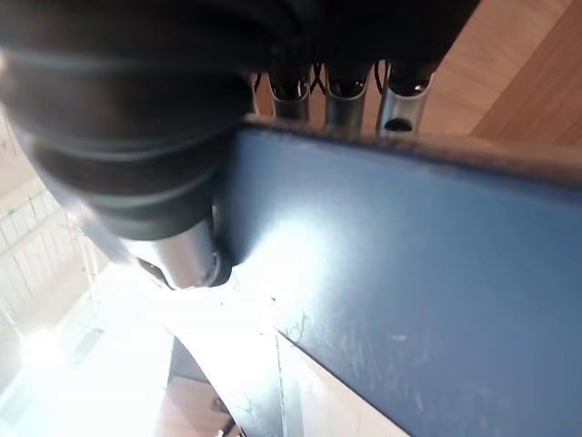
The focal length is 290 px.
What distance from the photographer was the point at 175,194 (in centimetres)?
6.5

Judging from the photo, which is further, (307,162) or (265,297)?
(265,297)

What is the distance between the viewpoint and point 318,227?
0.066 meters

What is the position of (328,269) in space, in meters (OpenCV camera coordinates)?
(0.012, 0.009, 0.068)

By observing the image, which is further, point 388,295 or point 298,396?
point 298,396

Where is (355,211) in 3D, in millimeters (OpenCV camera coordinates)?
(16, -4, 59)

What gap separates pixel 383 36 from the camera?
63 millimetres

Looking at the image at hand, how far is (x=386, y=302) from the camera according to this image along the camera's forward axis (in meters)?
0.062

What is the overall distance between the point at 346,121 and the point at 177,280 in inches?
3.92

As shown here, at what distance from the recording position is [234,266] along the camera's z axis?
0.303 ft

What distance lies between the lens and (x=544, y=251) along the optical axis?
0.042 metres

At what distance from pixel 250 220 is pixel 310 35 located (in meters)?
0.045

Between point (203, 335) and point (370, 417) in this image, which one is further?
point (203, 335)

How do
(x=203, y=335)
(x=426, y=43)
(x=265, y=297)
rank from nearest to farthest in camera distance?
(x=426, y=43), (x=265, y=297), (x=203, y=335)

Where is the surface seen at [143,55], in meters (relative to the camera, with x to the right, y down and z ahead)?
(-0.022, -0.029, 0.048)

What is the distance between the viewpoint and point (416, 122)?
118mm

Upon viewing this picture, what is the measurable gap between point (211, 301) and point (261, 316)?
2.6cm

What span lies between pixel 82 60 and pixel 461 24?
3.12 inches

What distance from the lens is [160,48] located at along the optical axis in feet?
0.155

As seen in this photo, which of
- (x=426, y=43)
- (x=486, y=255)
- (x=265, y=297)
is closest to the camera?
(x=486, y=255)

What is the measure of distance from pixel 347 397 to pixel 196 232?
63mm

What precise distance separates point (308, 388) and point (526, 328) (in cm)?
6.6

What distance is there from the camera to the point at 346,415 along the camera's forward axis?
87 mm
